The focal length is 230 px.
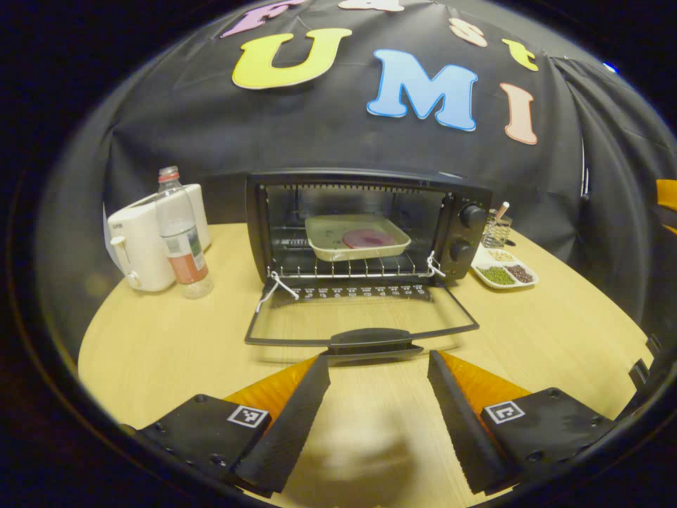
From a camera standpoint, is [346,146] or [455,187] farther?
[346,146]

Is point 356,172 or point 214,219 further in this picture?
point 214,219

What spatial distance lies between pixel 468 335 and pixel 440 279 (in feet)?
0.420

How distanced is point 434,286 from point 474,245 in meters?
0.103

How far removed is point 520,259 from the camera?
44.2 centimetres

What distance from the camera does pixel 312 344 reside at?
22.8cm

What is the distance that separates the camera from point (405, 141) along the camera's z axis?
0.541 metres

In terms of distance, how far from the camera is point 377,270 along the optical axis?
36.3 cm

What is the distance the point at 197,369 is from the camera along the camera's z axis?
0.207 meters

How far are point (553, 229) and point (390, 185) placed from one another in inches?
34.09

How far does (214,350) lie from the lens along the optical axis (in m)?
0.241

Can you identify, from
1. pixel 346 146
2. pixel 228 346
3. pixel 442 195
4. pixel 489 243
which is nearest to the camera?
pixel 228 346

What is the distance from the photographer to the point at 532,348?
0.207 m

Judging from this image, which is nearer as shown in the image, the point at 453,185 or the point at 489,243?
the point at 453,185

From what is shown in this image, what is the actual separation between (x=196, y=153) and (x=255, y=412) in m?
0.731

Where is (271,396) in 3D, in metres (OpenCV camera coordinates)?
(-0.037, 0.080, 0.089)

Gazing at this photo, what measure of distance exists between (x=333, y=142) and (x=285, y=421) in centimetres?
64.0

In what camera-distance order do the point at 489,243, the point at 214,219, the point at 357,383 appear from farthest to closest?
the point at 214,219, the point at 489,243, the point at 357,383

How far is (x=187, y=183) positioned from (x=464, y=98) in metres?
0.905

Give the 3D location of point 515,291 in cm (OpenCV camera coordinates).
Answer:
(33.8, 8.2, 33.2)

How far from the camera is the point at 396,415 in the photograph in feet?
0.528

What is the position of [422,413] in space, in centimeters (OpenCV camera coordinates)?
(7.5, 18.1, 15.9)

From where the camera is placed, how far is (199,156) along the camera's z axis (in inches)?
20.69
